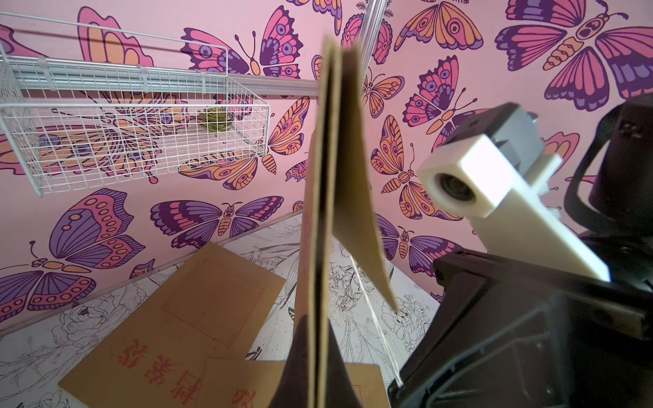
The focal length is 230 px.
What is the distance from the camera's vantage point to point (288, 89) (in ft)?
1.794

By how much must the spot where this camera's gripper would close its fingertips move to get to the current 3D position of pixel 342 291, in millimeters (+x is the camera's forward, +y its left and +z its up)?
(513, -70, -178)

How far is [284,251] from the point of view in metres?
0.668

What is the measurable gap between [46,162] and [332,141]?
1.618 ft

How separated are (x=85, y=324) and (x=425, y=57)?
901 millimetres

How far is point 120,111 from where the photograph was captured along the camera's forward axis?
370 millimetres

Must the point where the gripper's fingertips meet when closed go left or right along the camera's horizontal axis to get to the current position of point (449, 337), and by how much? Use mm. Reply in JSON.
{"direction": "right", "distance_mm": 68}

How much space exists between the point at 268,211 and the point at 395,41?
0.584m

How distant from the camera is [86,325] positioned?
42.0 cm

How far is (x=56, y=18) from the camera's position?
0.285m

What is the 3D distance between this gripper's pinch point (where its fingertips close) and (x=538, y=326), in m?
0.100

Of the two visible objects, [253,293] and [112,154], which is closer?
[112,154]

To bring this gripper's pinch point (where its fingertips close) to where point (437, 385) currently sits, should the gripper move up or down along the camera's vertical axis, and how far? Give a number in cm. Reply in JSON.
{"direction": "down", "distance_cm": 3.2}

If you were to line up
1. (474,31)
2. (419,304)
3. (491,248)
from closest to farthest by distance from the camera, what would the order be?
(491,248)
(474,31)
(419,304)

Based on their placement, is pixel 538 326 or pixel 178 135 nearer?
pixel 538 326

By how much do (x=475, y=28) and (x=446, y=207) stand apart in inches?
22.56

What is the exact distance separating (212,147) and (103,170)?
0.623 ft

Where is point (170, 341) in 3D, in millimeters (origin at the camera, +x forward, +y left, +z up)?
(431, 272, -249)

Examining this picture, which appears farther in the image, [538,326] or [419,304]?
[419,304]

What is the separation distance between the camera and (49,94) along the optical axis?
0.303m

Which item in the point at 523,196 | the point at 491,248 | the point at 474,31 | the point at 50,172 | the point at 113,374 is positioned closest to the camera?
the point at 523,196

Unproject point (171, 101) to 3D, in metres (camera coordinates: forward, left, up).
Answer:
(0.415, 0.261, 0.167)

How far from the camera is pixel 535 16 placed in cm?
42.9

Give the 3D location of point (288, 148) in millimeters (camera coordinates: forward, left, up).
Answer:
(676, 81, 142)

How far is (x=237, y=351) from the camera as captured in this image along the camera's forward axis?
0.444 meters

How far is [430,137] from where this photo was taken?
0.605 metres

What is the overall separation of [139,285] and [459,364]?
0.603 metres
